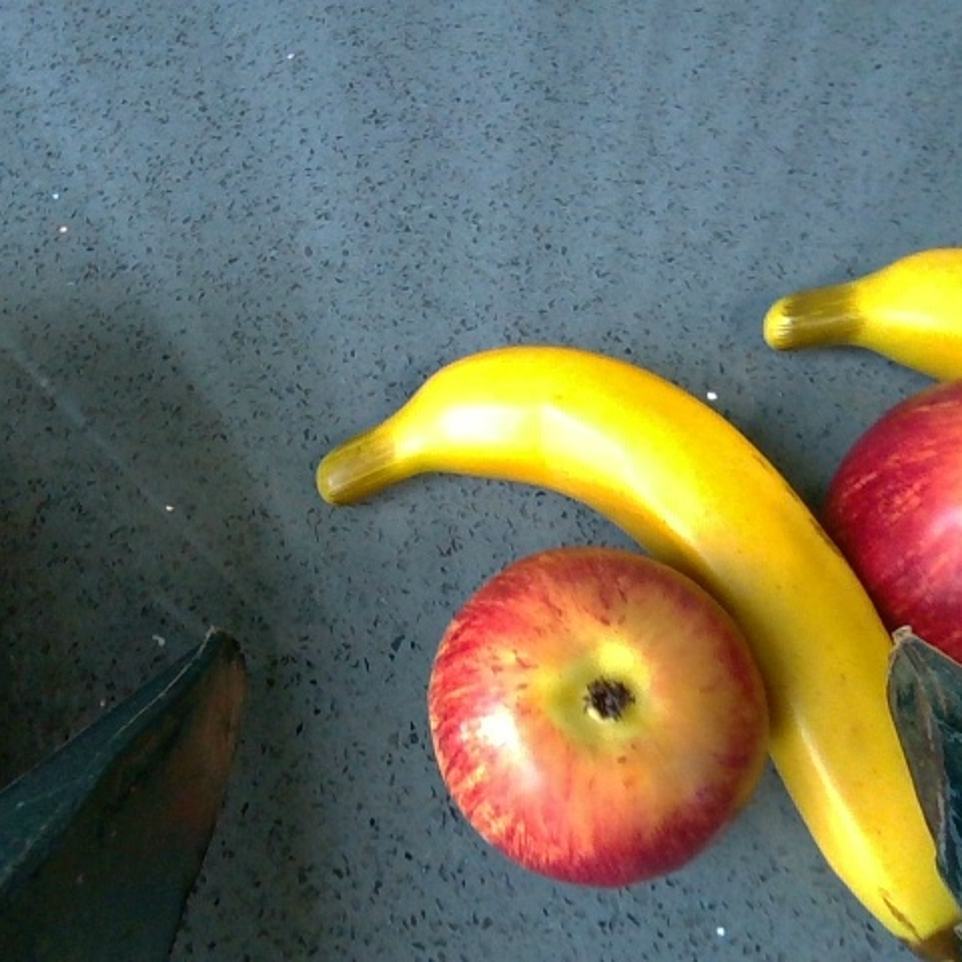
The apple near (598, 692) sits 15.0 cm from the camera.
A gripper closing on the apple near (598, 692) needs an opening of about 6.6 cm.
